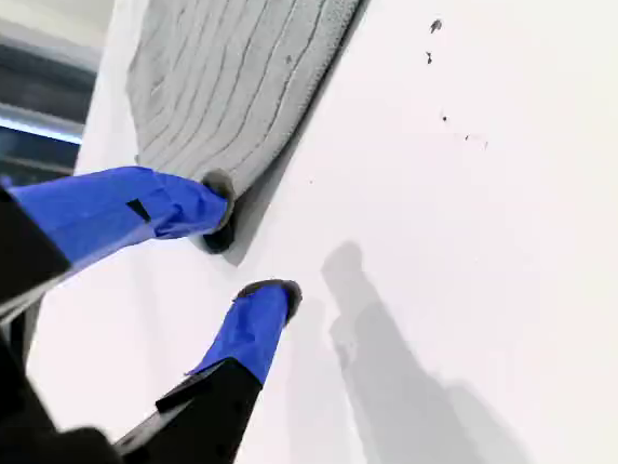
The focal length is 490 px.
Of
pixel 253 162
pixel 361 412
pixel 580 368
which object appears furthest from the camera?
pixel 253 162

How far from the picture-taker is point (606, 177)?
0.319 ft

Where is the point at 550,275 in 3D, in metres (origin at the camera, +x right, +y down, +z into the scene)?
(0.052, 0.009, 0.104)

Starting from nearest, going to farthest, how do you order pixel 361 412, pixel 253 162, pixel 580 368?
pixel 580 368, pixel 361 412, pixel 253 162

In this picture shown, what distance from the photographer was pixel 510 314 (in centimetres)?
11.1

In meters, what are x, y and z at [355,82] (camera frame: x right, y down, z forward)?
(0.016, -0.051, 0.168)

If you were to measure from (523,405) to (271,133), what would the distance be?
0.139 metres

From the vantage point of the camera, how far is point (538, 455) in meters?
0.101

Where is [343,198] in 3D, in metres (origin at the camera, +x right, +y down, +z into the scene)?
(0.012, -0.011, 0.165)

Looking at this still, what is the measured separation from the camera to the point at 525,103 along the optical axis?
114 millimetres

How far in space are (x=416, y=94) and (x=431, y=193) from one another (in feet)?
0.102

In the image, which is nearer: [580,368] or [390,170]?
[580,368]

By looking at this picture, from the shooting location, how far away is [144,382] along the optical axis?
0.277 m

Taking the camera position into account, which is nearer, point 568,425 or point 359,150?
point 568,425

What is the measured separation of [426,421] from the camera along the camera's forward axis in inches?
4.92

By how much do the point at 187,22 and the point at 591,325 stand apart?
287mm

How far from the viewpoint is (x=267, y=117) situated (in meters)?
0.207

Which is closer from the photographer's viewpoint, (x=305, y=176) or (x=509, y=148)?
(x=509, y=148)

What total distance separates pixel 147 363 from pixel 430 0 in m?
0.232

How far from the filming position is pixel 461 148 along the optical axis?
5.01 inches

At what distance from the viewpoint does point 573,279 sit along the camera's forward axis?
10.0 cm

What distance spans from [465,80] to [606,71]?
3.6 centimetres
